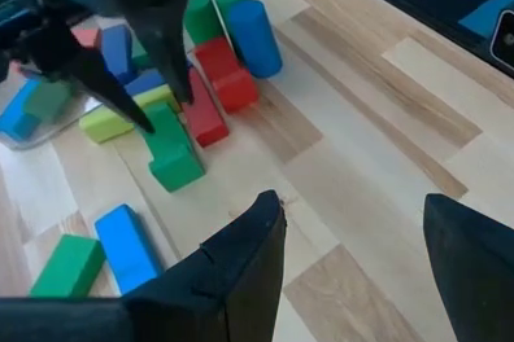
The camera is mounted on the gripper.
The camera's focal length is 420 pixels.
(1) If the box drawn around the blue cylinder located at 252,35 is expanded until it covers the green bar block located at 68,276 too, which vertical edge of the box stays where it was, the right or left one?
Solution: Right.
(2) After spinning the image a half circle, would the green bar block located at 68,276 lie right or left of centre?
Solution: Right.
